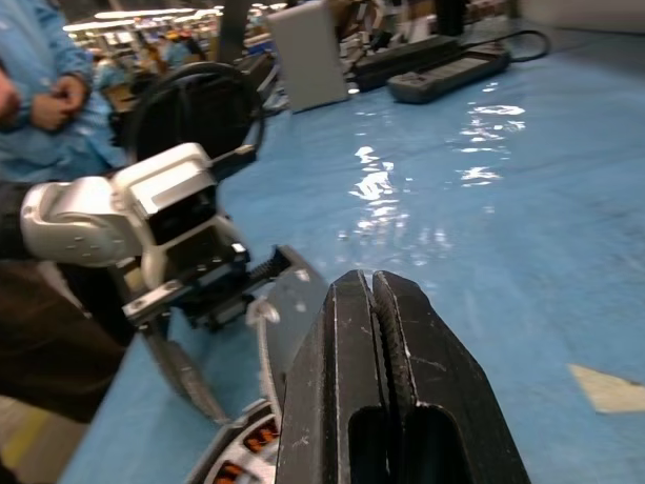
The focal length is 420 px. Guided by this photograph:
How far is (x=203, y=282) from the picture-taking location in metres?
0.244

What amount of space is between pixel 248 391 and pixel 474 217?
0.221 m

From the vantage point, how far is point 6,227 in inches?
11.27

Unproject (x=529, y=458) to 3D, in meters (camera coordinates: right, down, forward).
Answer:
(0.084, 0.087, 0.165)

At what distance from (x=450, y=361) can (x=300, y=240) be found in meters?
0.317

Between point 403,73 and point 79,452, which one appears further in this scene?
point 403,73

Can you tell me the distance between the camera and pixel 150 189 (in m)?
0.221

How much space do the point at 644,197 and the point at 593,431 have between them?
0.706 ft

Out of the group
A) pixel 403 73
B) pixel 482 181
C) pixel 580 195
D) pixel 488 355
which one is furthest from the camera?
pixel 403 73

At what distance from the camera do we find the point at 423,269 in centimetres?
29.7

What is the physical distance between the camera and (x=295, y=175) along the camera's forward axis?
1.715ft

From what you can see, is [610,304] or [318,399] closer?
[318,399]

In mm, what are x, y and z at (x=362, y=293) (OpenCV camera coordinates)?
(8, 10, 84)

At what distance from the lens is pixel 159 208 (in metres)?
0.216

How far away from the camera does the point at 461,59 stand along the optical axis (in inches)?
27.56

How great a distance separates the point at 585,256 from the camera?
26.5 centimetres

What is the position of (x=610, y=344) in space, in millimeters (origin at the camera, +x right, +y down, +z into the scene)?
(142, 50, 202)

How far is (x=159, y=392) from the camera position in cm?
25.8

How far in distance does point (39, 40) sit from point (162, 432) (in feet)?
3.500

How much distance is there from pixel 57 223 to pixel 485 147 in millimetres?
394

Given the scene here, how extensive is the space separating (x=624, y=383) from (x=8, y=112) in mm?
1131

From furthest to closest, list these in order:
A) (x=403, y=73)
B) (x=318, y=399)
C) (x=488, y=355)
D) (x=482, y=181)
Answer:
(x=403, y=73) → (x=482, y=181) → (x=488, y=355) → (x=318, y=399)

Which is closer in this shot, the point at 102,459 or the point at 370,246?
the point at 102,459
